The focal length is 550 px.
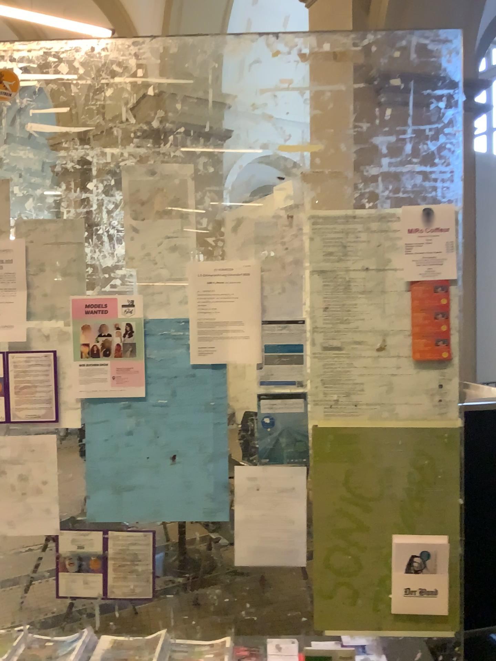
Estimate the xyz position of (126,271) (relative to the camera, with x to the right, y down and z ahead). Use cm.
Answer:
(-35, -15, 161)

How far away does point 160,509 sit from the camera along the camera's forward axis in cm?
163

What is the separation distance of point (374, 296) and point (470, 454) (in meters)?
1.21

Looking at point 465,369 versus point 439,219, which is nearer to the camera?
point 439,219

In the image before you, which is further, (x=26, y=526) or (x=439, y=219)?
(x=26, y=526)

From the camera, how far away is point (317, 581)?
5.32 feet

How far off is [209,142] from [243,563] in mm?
1239

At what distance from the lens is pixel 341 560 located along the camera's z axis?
1608 millimetres

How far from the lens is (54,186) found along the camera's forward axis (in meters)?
1.62

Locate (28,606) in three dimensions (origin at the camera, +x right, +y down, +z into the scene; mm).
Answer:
(-1112, 1443, 2783)

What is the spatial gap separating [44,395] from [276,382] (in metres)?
0.68

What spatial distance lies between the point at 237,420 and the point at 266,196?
66cm

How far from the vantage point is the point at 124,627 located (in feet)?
7.41

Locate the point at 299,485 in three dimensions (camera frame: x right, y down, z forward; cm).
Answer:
(16, 48, 161)

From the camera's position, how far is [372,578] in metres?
1.61

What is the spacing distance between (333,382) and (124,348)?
2.03ft

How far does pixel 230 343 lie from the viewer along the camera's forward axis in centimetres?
158

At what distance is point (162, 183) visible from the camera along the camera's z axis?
1.60 m

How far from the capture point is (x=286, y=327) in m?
1.59

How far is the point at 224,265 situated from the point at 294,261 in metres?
0.20
